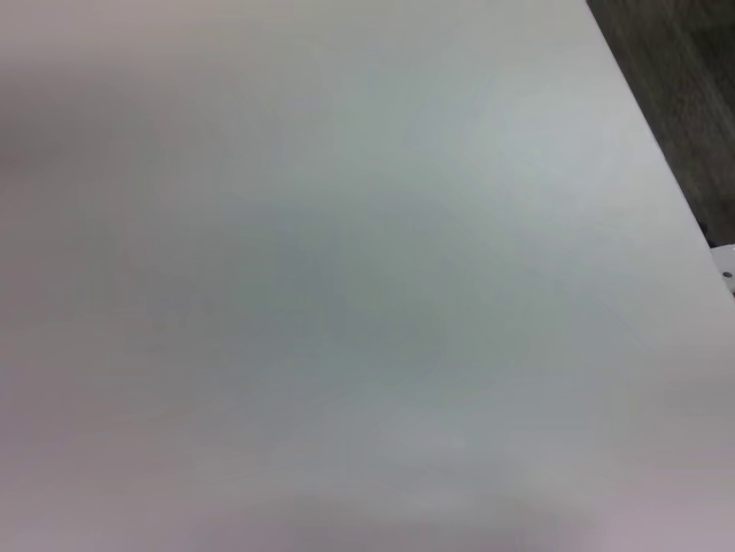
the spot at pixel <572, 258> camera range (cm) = 24.7
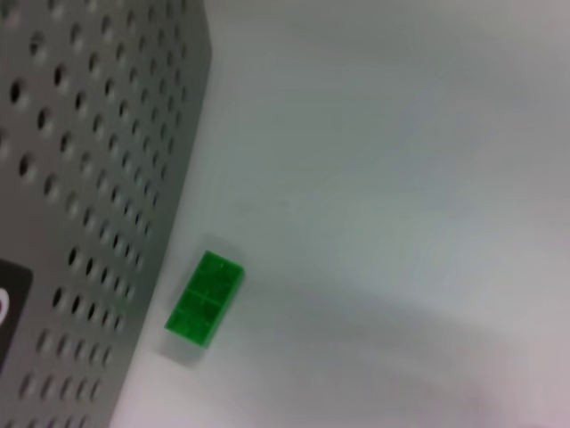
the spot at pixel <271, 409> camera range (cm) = 19.4
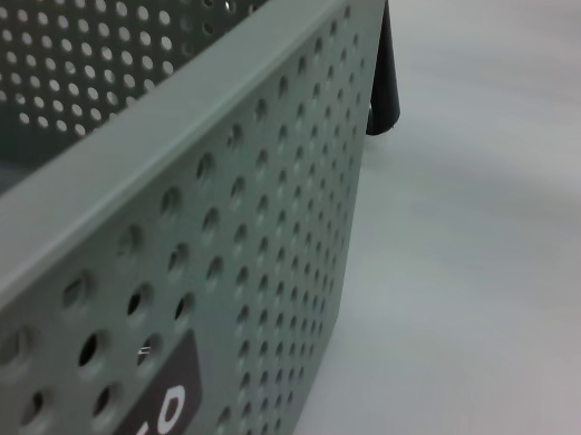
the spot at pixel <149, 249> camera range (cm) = 9.3
